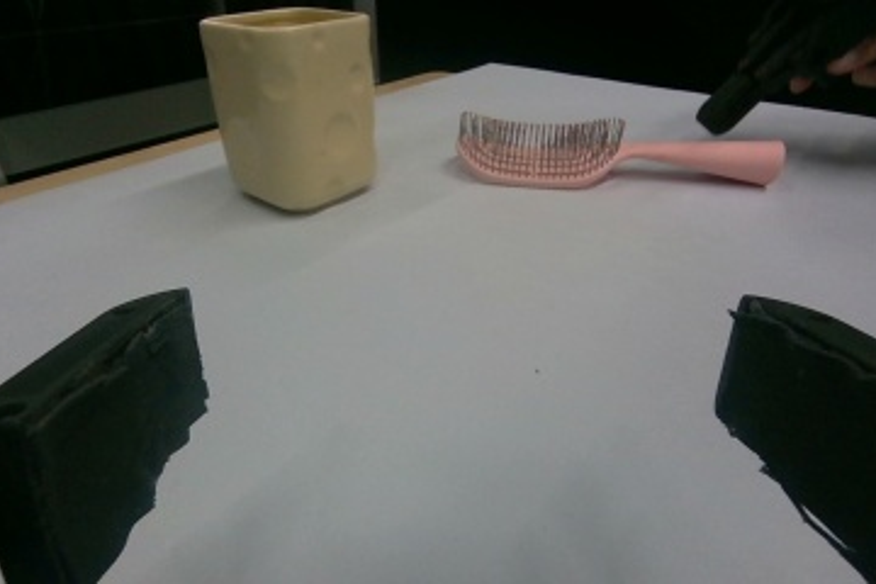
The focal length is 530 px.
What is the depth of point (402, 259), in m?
0.298
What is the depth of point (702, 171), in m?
0.377
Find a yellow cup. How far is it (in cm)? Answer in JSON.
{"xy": [290, 103], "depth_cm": 30.4}
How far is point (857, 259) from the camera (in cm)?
28.9
